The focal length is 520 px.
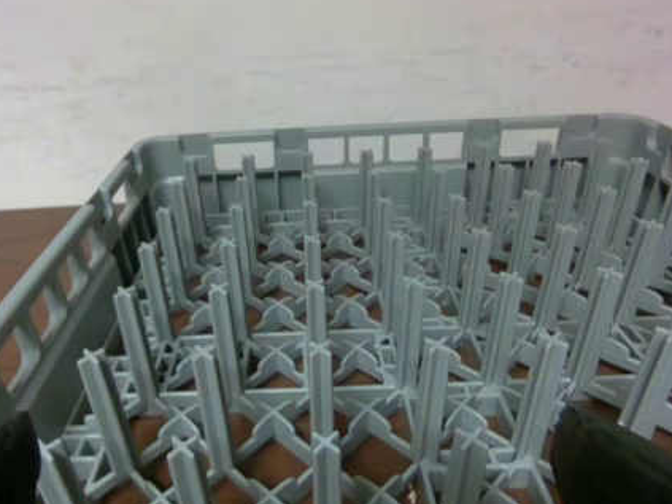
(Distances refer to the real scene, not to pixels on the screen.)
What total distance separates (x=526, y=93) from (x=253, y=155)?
0.31 m

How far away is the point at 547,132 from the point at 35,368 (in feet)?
1.68

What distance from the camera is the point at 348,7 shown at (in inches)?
20.74

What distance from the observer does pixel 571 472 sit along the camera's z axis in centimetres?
9.0

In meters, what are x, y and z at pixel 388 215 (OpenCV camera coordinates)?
(0.038, -0.027, 0.388)

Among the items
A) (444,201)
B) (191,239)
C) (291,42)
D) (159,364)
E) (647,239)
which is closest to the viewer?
(159,364)

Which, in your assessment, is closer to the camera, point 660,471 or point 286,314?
point 660,471

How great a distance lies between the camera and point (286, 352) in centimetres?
35.7

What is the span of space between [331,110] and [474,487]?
1.465 ft

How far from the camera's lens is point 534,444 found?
27.0cm

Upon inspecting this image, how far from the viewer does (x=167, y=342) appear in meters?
0.35

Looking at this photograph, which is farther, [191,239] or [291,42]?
[291,42]

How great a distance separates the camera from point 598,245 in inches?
15.99

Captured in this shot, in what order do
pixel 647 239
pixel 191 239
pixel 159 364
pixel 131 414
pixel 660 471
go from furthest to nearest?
pixel 191 239 → pixel 647 239 → pixel 159 364 → pixel 131 414 → pixel 660 471

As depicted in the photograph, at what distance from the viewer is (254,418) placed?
0.994 ft

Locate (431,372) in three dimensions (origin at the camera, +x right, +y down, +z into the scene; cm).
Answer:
(4.4, 5.6, 24.3)

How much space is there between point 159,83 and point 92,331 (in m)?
0.31

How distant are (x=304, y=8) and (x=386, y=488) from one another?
45.6cm

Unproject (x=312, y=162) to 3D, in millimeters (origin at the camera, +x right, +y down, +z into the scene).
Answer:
(-24, -87, 506)

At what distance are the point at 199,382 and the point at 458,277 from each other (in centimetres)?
25.3

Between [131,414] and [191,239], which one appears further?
[191,239]

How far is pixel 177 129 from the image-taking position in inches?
22.25

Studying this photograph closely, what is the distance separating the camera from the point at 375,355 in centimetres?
35.6
